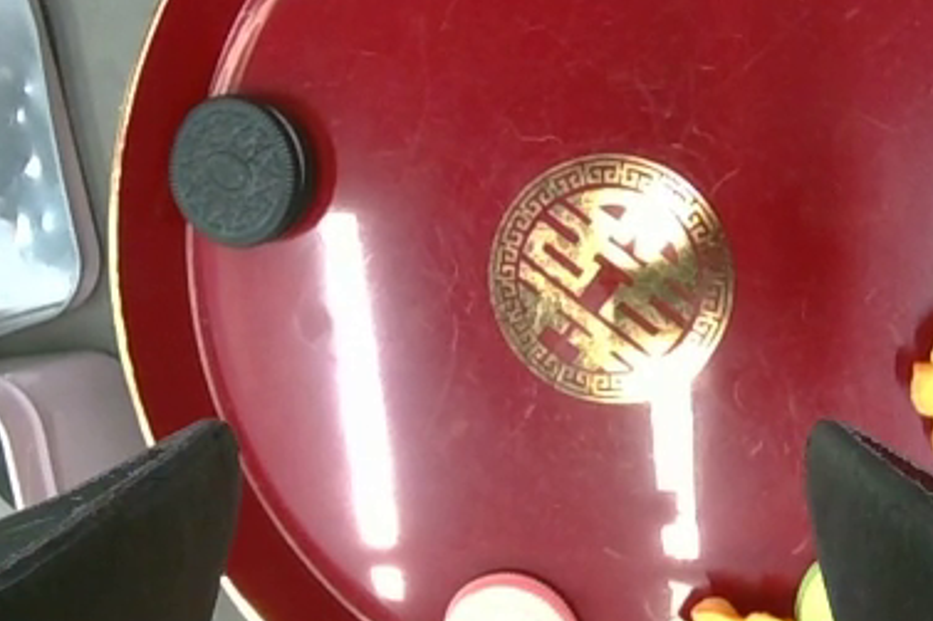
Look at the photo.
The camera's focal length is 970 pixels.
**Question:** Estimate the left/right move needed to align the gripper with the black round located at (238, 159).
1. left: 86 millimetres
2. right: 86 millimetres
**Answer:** 1.

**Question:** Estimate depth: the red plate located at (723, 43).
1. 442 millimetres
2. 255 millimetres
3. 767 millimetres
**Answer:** 2.

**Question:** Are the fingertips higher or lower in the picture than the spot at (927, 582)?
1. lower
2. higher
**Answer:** 2.

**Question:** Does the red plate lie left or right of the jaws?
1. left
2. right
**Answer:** 2.

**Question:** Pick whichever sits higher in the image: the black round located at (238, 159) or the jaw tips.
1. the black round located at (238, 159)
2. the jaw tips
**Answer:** 1.

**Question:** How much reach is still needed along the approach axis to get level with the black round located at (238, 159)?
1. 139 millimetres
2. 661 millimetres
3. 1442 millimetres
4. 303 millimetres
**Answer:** 1.

